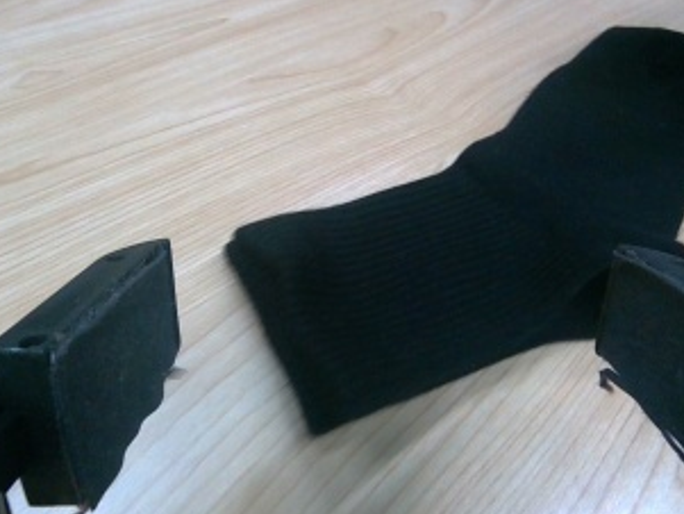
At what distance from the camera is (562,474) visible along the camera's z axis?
0.134 m

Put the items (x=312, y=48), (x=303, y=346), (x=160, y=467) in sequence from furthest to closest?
(x=312, y=48), (x=303, y=346), (x=160, y=467)

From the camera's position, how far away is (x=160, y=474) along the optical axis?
0.124m

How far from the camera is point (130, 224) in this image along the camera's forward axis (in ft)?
0.566

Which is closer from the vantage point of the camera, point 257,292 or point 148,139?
point 257,292

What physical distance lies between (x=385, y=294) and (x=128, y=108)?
0.142 meters

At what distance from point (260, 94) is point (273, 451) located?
0.530 ft

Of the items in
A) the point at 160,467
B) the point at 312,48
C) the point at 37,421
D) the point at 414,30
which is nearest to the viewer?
the point at 37,421

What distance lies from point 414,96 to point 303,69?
0.057m

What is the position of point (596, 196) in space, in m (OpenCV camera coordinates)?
(0.102, -0.024, 0.196)

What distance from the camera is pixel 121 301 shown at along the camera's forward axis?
0.253 feet

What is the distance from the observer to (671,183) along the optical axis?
0.210m

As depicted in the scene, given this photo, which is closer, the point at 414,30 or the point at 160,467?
the point at 160,467

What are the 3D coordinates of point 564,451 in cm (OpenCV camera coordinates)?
(6.2, 5.4, 13.8)

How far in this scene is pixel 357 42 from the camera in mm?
266

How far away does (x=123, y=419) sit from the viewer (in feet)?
0.254

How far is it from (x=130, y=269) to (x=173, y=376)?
6.6 cm

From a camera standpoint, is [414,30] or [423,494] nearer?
[423,494]

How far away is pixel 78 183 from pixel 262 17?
15.1 cm

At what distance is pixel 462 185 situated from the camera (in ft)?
0.635

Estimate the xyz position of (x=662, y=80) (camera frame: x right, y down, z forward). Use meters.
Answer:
(0.161, -0.089, 0.244)

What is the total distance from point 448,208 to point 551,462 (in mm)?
91

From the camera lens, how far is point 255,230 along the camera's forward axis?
0.548 feet
